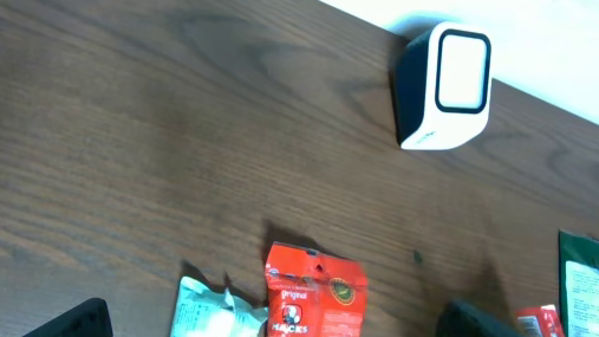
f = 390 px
the spot at pixel (234, 8) or the spot at pixel (175, 160) in front - the spot at pixel (175, 160)
less depth (the spot at pixel (317, 118) vs the spot at pixel (544, 65)) - the spot at pixel (317, 118)
the spot at pixel (363, 85) depth (from camera) - 18.3 inches
real distance the spot at pixel (234, 8) to the spot at pixel (175, 160) - 7.3 inches
true distance the spot at pixel (399, 88) to the spot at pixel (317, 118) - 4.2 inches
more remote of the spot at pixel (190, 142) and the spot at pixel (399, 88) - the spot at pixel (399, 88)
